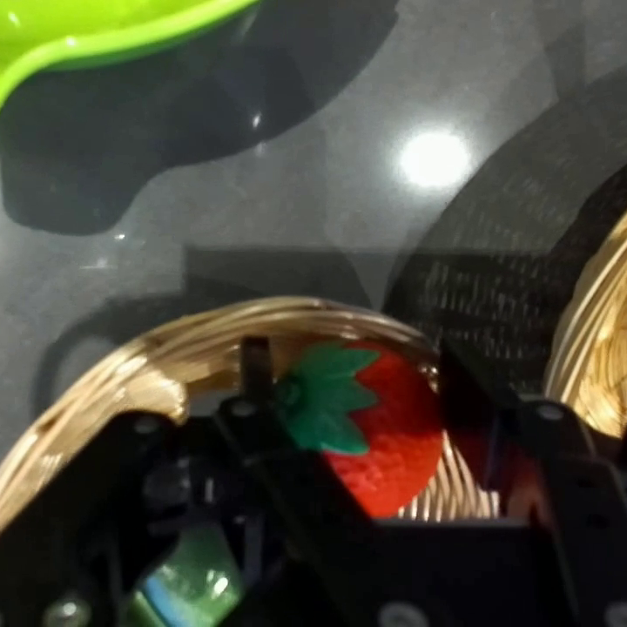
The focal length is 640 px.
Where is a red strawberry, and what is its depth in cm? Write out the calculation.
Pixel: (359, 399)
Opposite edges: (304, 354), (430, 477)
Span in pixels = √((430 − 304)² + (477 − 354)²) = 176 px
Actual span ≈ 4.2 cm
Distance = focal length × actual span / span in pixels = 640 × 4.2 / 176 = 15.3 cm
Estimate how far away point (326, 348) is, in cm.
16.4
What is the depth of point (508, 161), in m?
0.226
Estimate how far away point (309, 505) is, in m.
0.090
